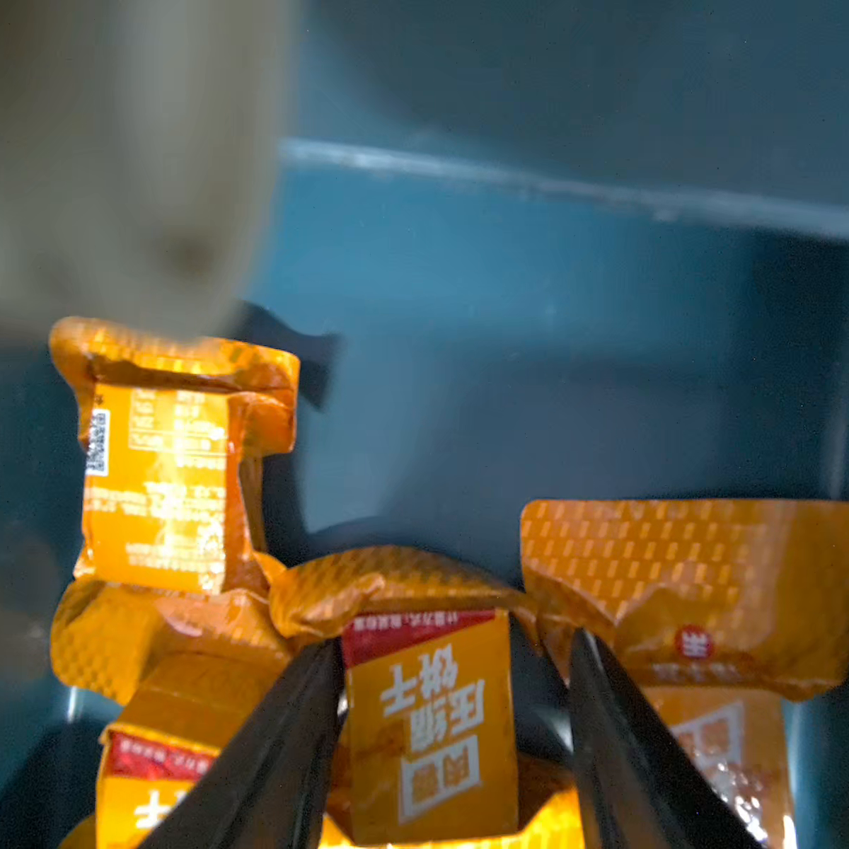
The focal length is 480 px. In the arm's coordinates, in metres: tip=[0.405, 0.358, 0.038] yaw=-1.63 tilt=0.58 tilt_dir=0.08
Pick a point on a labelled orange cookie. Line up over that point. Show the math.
Labelled orange cookie: pixel (432, 721)
Going straight down, the gripper lands at: (449, 681)
Offset right in the picture: about -0.003 m
Offset up in the picture: about -0.006 m
Picture right, in the arm's axes = (cos(yaw), sin(yaw)) = (cos(-1.63), sin(-1.63)) = (-0.059, -0.998)
Picture up, in the arm's axes = (-sin(yaw), cos(yaw)) = (0.998, -0.059)
Move = offset right * picture right + offset up * picture up = -0.003 * (-0.059, -0.998) + (-0.006) * (0.998, -0.059) = (-0.006, 0.003) m
Target = tip + move = (0.405, 0.358) + (-0.006, 0.003) = (0.399, 0.361) m
Distance to move = sqrt((-0.006)^2 + 0.003^2) = 0.007 m
Lined up before the move (within 0.02 m)? 0.007 < 0.02, so yes
